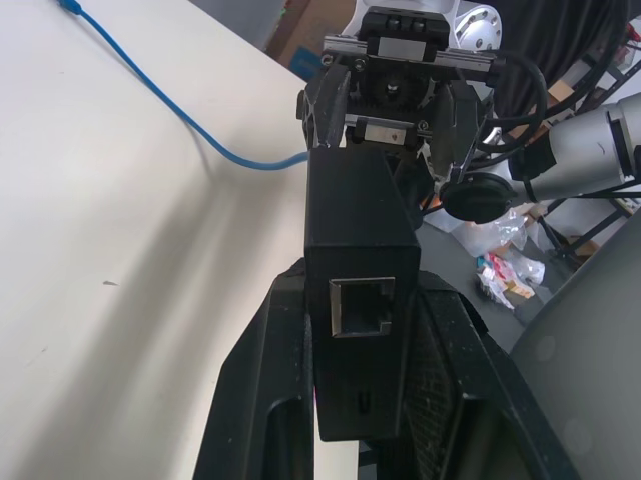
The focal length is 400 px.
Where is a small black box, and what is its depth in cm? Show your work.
Location: (362, 245)
Opposite edges: (306, 294), (413, 294)
Apparent size = 413 − 306 = 107 px
Physical size ≈ 2.0 cm
Distance from the camera = focal length × physical size ÷ apparent size = 400 × 2.0 ÷ 107 = 7.5 cm
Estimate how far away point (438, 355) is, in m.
0.064
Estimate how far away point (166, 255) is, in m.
0.247
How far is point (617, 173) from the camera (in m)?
0.308
